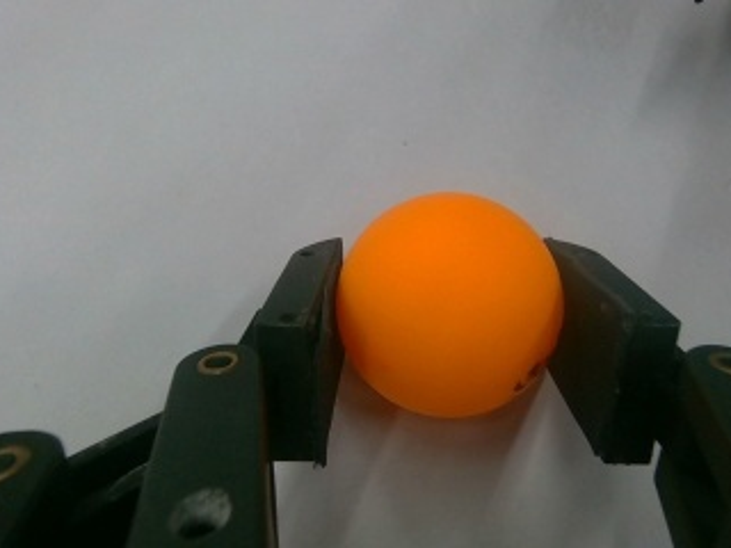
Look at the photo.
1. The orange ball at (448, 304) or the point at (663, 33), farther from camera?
the point at (663, 33)
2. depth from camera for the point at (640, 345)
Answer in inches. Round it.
about 3in
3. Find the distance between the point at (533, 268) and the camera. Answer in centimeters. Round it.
about 7cm
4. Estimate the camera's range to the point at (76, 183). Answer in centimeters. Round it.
about 13cm
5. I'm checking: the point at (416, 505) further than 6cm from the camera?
yes
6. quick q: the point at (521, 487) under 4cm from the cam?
no
